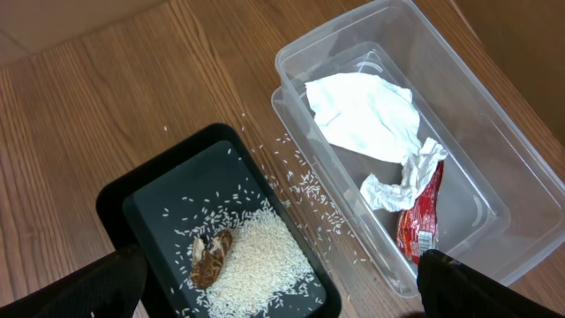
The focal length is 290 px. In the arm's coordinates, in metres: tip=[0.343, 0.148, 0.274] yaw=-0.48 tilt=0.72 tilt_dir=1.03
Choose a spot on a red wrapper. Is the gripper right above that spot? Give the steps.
Red wrapper: pixel (417, 234)
Going straight down, the gripper lands at: (270, 243)
Gap right in the image ≈ 0.183 m
Gap up in the image ≈ 0.012 m
Image right, in the arm's axes = (cos(yaw), sin(yaw)) = (cos(-0.48), sin(-0.48)) = (0.887, -0.462)
Image up, in the arm's axes = (-sin(yaw), cos(yaw)) = (0.462, 0.887)
Move = gap right · image right + gap up · image up = 0.183 · (0.887, -0.462) + 0.012 · (0.462, 0.887) = (0.168, -0.074) m
Target = tip + move = (0.343, 0.148) + (0.168, -0.074) = (0.511, 0.074) m
Distance to move = √(0.168² + (-0.074)²) = 0.184 m
Lined up (within 0.02 m)? 0.184 ≥ 0.02, so no
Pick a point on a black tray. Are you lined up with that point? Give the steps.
Black tray: pixel (163, 185)
Going straight down, the gripper lands at: (270, 243)
Gap right in the image ≈ -0.143 m
Gap up in the image ≈ 0.072 m
Image right, in the arm's axes = (cos(yaw), sin(yaw)) = (cos(-0.48), sin(-0.48)) = (0.887, -0.462)
Image up, in the arm's axes = (-sin(yaw), cos(yaw)) = (0.462, 0.887)
Move = gap right · image right + gap up · image up = -0.143 · (0.887, -0.462) + 0.072 · (0.462, 0.887) = (-0.094, 0.130) m
Target = tip + move = (0.343, 0.148) + (-0.094, 0.130) = (0.249, 0.278) m
Distance to move = √((-0.094)² + 0.130²) = 0.160 m
Lined up (within 0.02 m)? 0.160 ≥ 0.02, so no
